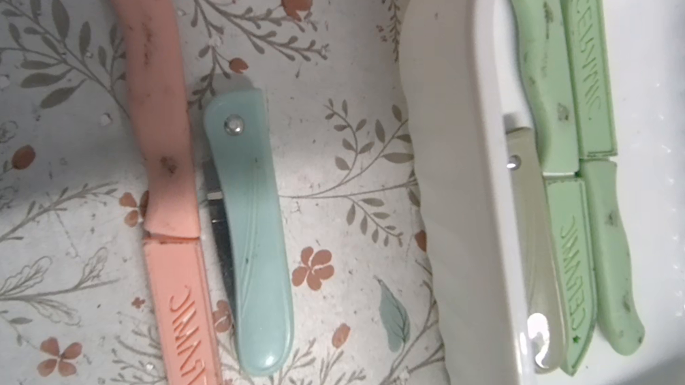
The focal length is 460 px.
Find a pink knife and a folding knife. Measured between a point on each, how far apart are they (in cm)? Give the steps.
Pink knife: pixel (163, 152), depth: about 14.8 cm
Folding knife: pixel (252, 236), depth: about 15.8 cm
Gap across the image: about 3.8 cm
Depth gap = 15.8 - 14.8 = 1.0 cm
Straight-line distance = sqrt(gap across the image^2 + depth gap^2) = sqrt(3.8^2 + 1.0^2) = 3.9 cm
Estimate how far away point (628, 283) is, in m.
0.203
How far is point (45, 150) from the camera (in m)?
0.147
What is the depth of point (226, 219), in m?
0.161
